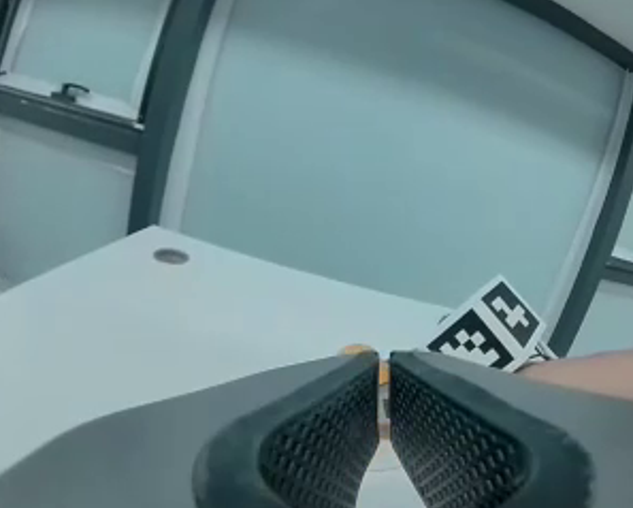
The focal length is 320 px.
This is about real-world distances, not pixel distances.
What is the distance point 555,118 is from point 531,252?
1.806ft

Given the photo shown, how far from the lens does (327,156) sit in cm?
104.8

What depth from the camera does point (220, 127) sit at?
104.2 centimetres

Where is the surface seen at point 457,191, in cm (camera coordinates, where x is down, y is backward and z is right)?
(-21.6, -105.3, 49.8)

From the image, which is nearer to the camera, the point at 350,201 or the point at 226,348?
the point at 226,348

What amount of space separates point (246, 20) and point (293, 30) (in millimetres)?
168

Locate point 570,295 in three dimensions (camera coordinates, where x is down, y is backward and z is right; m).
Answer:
(0.224, -1.133, 1.070)

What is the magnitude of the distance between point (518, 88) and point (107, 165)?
5.062 feet

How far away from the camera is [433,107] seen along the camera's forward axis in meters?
0.961

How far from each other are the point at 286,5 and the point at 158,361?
1070mm

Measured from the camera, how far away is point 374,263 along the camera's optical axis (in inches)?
45.84

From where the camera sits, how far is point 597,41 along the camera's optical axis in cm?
76.1

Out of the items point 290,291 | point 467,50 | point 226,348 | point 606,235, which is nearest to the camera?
point 226,348

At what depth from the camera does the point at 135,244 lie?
0.632 meters

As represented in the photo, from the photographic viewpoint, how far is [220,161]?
1.082 m

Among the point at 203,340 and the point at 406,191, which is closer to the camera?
the point at 203,340

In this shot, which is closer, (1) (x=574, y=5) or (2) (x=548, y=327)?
(1) (x=574, y=5)

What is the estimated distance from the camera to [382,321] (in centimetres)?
60.2

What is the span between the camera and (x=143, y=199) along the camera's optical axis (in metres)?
1.043

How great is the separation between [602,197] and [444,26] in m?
0.961

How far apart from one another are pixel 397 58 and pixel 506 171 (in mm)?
575

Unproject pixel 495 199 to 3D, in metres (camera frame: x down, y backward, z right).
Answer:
(-0.187, -1.054, 0.658)

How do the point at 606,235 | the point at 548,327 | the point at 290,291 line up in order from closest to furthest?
1. the point at 290,291
2. the point at 606,235
3. the point at 548,327
